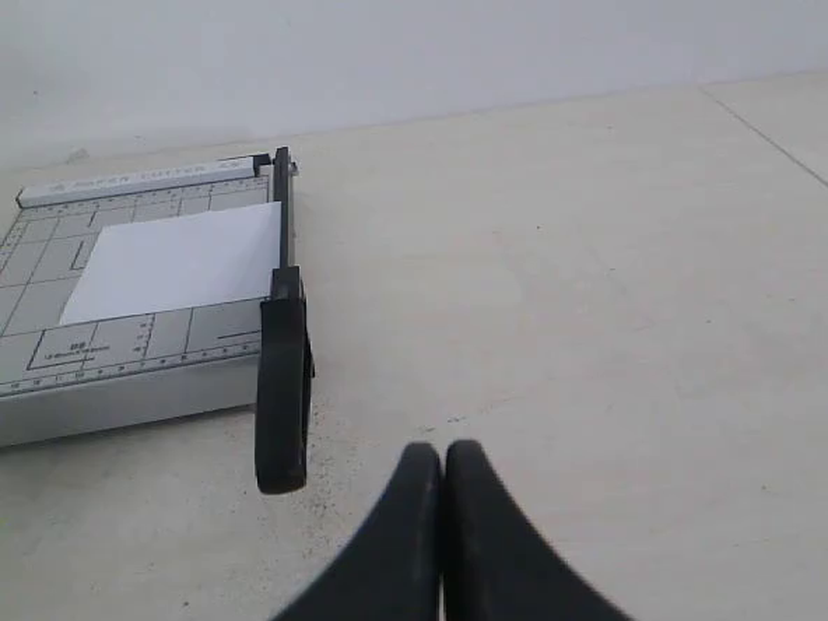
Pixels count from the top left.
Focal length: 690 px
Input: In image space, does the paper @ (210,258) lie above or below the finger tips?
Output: Above
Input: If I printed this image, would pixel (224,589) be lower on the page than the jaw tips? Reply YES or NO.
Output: YES
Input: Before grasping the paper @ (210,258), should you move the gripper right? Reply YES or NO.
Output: NO
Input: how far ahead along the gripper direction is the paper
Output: Around 0.307 metres
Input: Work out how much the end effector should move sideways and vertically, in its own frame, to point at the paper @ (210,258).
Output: 0.139 metres to the left, then 0.048 metres down
